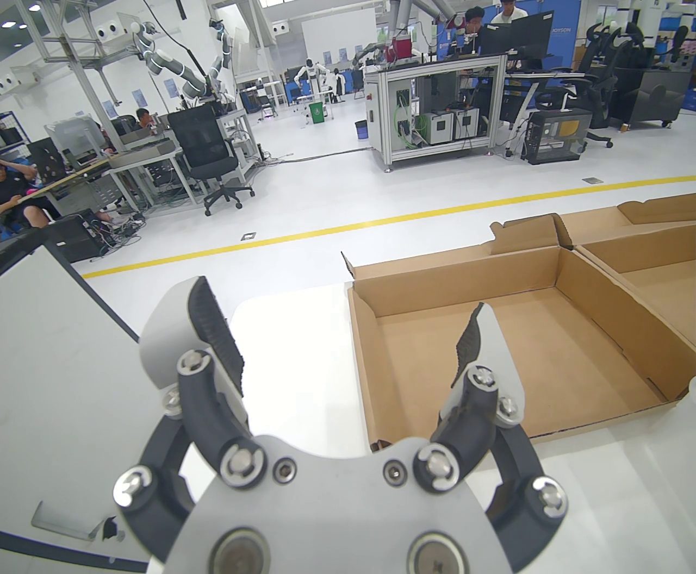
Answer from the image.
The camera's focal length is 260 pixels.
**Question:** From the camera, how far is the spot at (225, 286)? Round it.
**Answer:** About 6 feet.

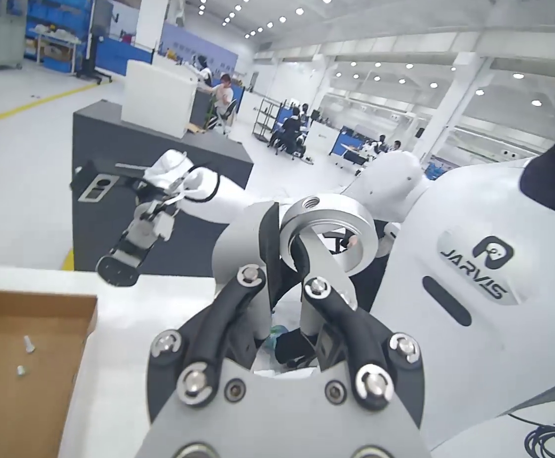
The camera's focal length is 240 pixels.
**Question:** From the camera, how far is the spot at (416, 99)? Round it.
**Answer:** About 19 feet.

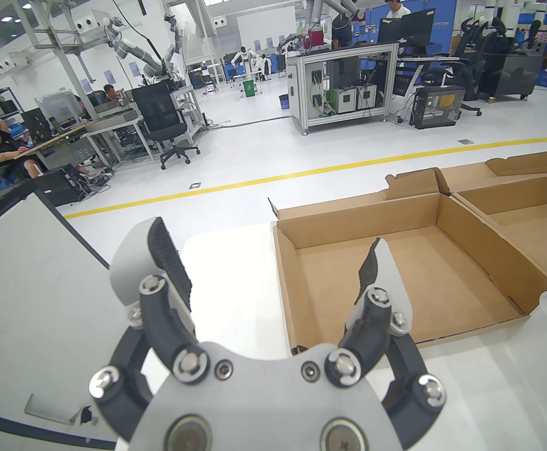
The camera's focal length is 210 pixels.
**Question:** From the camera, how far is the spot at (387, 65)? Round it.
**Answer:** About 8 feet.

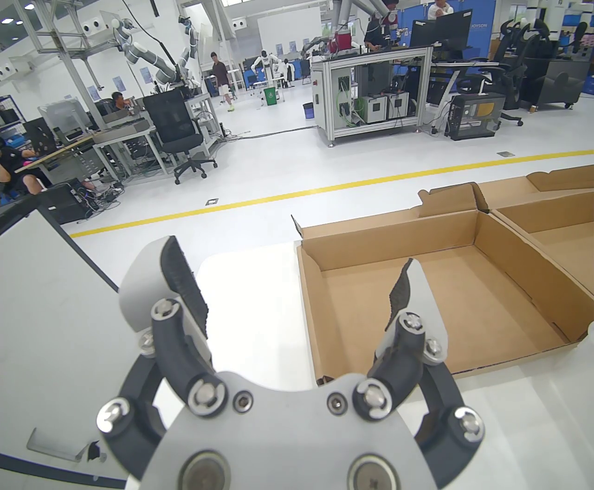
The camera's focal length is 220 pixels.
**Question:** From the camera, how far is the spot at (46, 189)? Round it.
**Answer:** About 8 feet.

